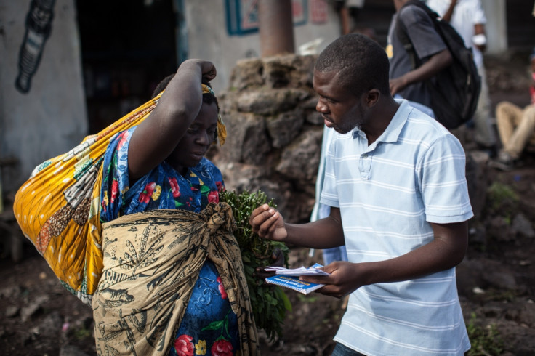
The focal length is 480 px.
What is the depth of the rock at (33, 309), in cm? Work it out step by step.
Edge pixels: (20, 317), (47, 295)
Physical size ≈ 29.1 cm
Apparent size = √((47 − 20)² + (317 − 295)²) = 35 px
Distance from the camera = focal length × physical size ÷ apparent size = 480 × 29.1 ÷ 35 = 399.1 cm
